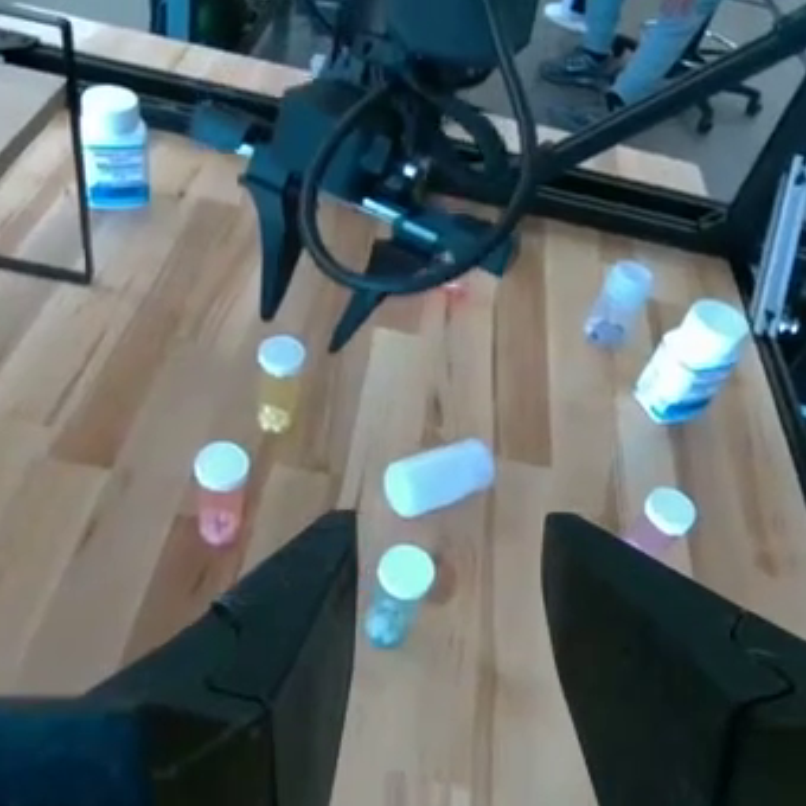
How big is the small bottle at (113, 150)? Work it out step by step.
Physical span ≈ 8.7 cm
Edge pixels: (110, 85), (116, 206)
Span in the image = √((116 - 110)² + (206 - 85)²) = 121 px
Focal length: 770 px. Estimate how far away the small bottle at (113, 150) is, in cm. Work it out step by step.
Depth = focal length × physical span / span in the image = 770 × 8.7 / 121 = 55.4 cm
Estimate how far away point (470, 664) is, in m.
0.40
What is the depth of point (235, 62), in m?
0.80
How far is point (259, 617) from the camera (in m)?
0.07
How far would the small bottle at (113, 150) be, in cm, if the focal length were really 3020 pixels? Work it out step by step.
Depth = focal length × physical span / span in the image = 3020 × 8.7 / 121 = 217.1 cm
